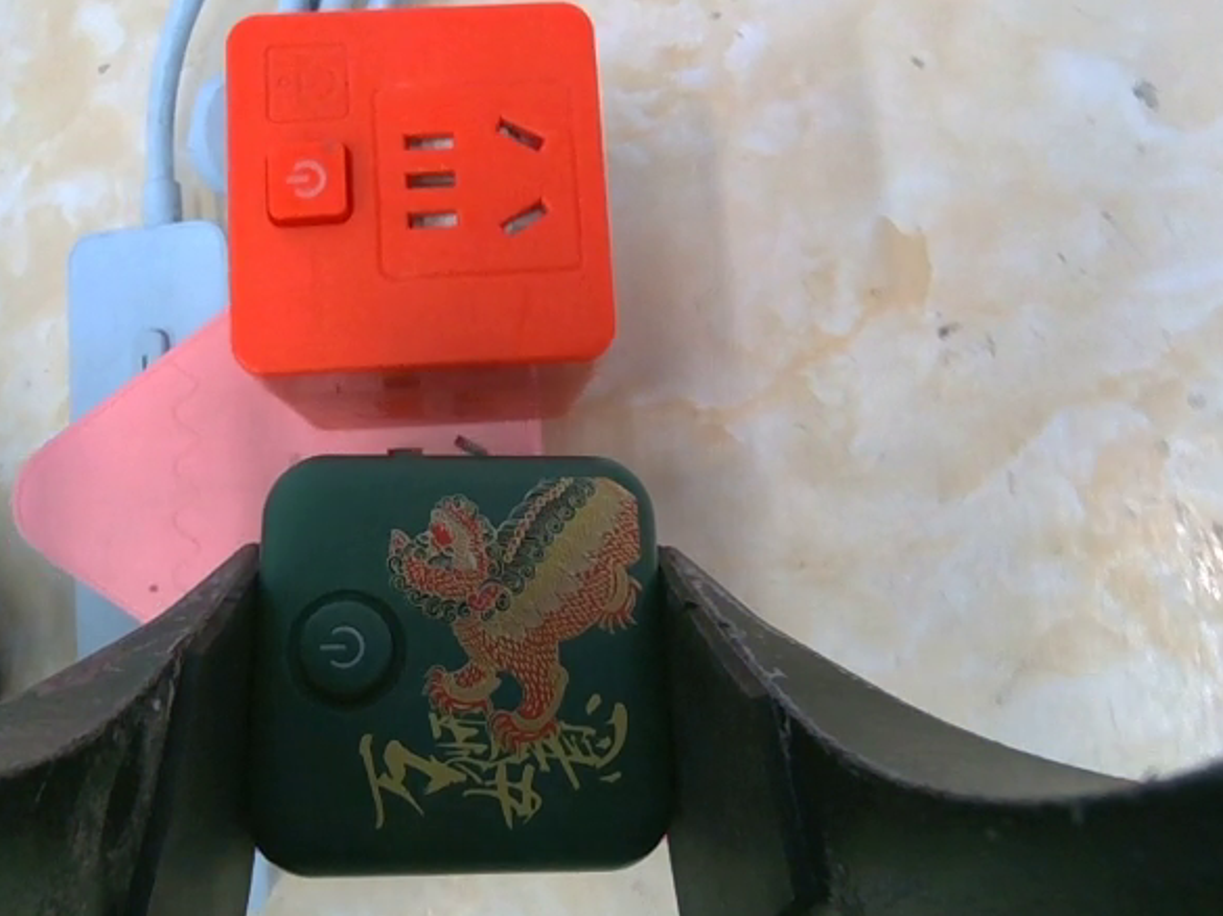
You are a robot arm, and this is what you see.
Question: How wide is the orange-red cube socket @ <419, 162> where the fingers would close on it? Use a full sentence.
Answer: The real width of the orange-red cube socket @ <419, 162> is roughly 6.1cm.

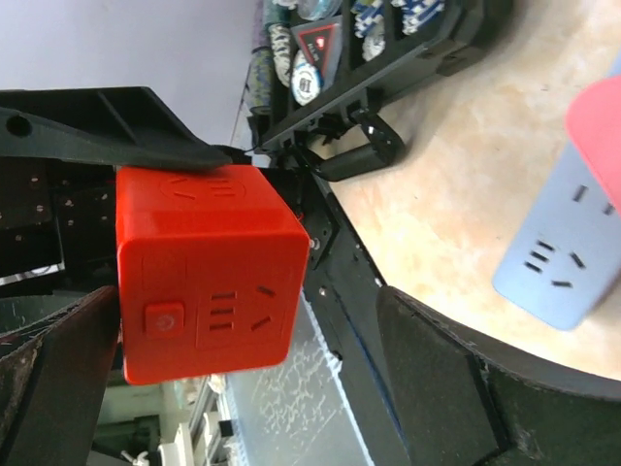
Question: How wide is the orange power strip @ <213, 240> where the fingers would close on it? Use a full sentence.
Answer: The real width of the orange power strip @ <213, 240> is roughly 5.7cm.

